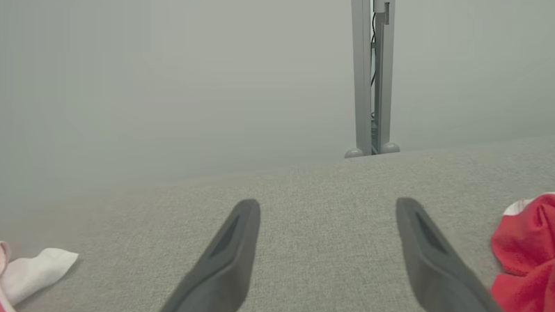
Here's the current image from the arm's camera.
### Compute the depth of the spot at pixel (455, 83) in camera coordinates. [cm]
Estimated at 62.0 centimeters.

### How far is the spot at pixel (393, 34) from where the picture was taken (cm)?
59.5 centimeters from the camera.

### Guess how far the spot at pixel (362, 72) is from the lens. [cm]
Around 62.1 centimeters.

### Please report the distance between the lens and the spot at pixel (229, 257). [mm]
The spot at pixel (229, 257) sits about 80 millimeters away.

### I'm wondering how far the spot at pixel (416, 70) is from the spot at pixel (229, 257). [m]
I get 0.629 meters.

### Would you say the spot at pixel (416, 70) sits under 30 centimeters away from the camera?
Nope

